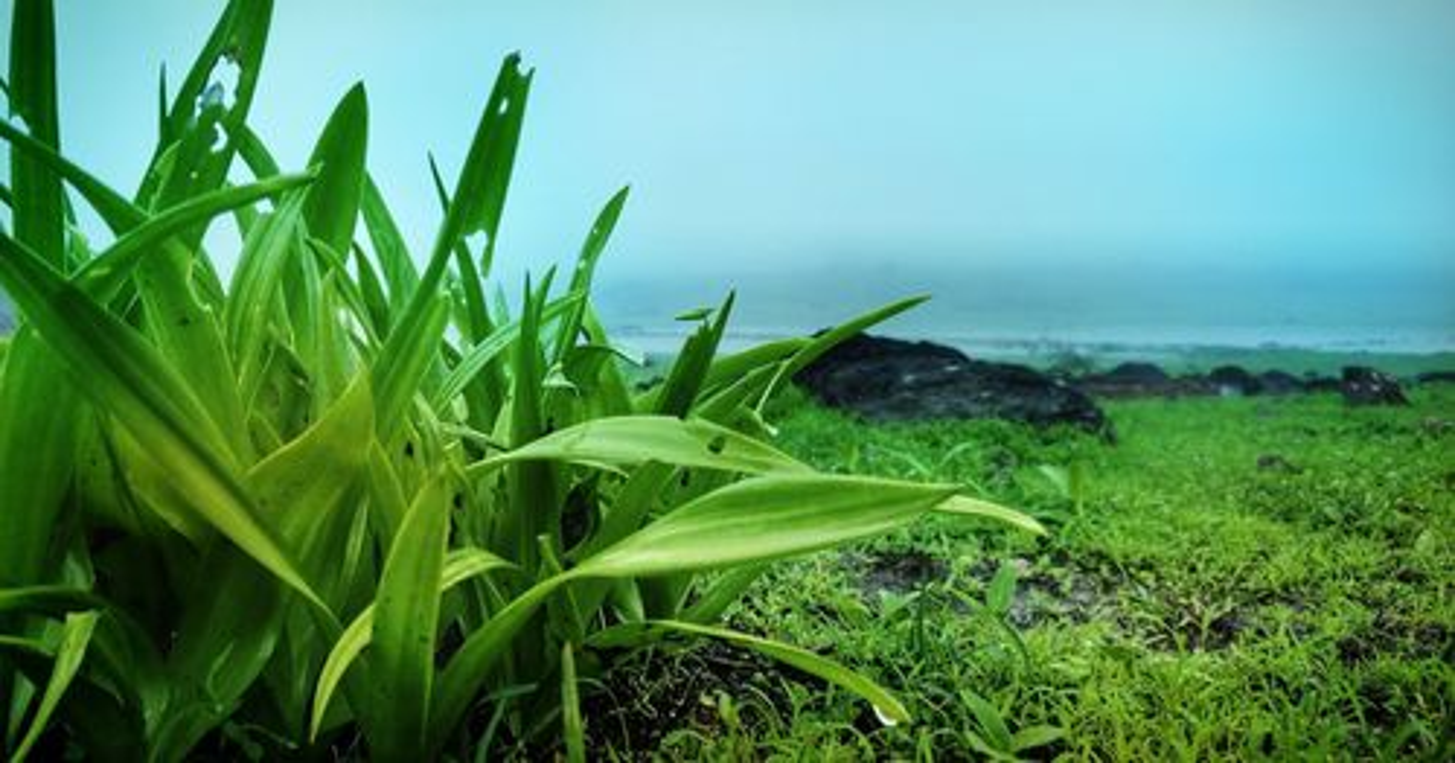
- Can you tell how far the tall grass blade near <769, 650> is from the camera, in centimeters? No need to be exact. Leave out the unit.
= 78
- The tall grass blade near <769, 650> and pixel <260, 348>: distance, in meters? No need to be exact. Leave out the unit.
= 0.31
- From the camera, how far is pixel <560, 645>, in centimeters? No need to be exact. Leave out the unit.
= 87
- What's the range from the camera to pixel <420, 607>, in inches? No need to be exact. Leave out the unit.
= 28
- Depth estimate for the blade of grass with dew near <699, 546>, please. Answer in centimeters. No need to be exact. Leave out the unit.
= 75
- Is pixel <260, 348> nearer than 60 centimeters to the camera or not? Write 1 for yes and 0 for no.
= 0
